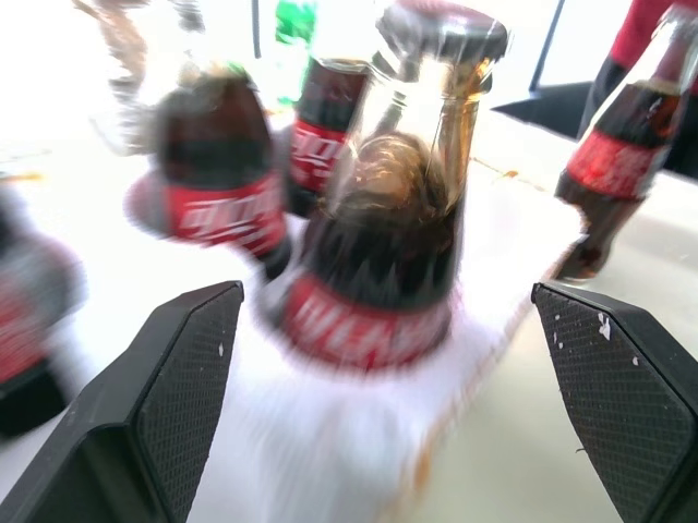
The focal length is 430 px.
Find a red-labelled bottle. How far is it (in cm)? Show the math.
Pixel: (616, 160)
Edges: (591, 124), (662, 164)
Span in pixels = √((662 − 591)² + (164 − 124)²) = 81 px
Physical span ≈ 5.2 cm
Depth = focal length × physical span ÷ span in pixels = 430 × 5.2 ÷ 81 = 27.6 cm
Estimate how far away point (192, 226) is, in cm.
18.4
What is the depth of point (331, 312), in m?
0.144
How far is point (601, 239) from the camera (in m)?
0.316
